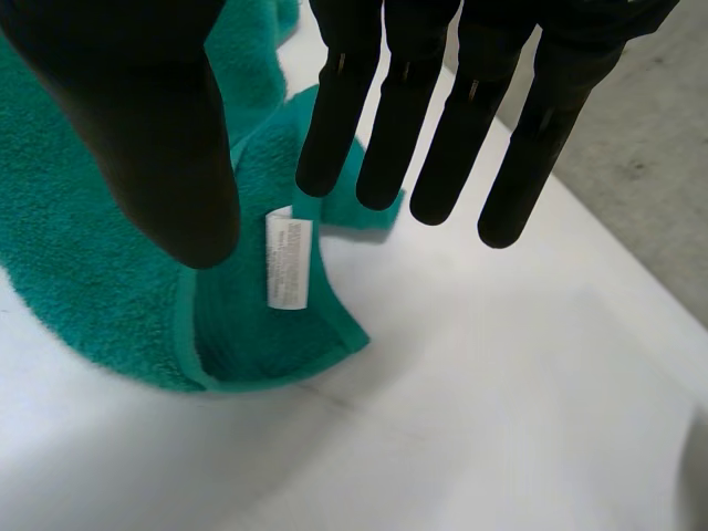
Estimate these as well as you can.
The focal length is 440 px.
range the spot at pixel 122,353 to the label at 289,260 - 8 cm.
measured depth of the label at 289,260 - 22 cm.
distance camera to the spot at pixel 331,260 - 28 cm.
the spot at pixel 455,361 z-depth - 27 cm.
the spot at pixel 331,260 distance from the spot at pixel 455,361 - 10 cm.
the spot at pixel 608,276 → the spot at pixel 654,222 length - 14 cm.
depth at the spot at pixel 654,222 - 53 cm.
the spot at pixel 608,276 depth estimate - 45 cm.
